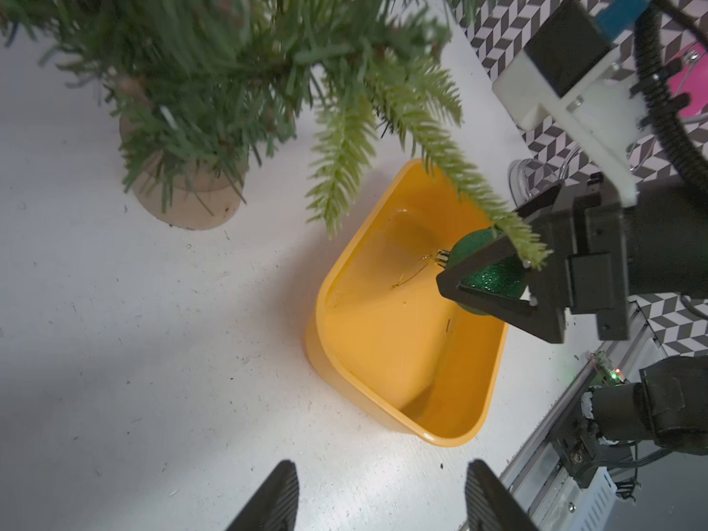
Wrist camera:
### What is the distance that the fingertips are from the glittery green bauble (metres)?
approximately 0.149 meters

